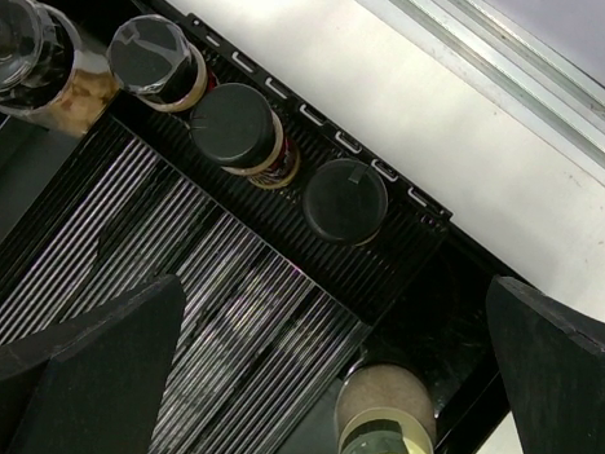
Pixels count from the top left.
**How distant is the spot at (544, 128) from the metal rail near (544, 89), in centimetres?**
2.9 centimetres.

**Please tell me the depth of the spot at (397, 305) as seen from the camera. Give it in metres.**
0.336 metres.

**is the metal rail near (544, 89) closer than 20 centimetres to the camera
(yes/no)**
No.

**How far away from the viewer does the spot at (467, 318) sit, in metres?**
0.330 metres.

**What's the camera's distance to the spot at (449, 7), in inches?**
14.2 inches.

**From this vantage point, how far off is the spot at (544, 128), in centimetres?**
34.2 centimetres.

